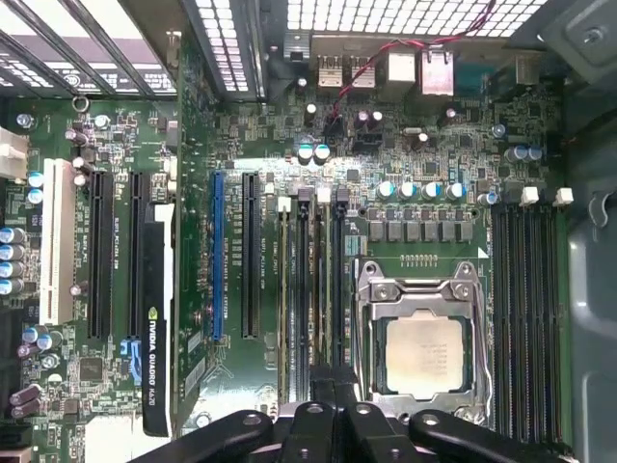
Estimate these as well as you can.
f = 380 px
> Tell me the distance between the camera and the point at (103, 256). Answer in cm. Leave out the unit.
20.6
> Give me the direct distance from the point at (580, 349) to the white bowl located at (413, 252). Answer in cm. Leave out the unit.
can't see any white bowl
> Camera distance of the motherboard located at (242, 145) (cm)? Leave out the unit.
21.7
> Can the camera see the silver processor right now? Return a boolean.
true
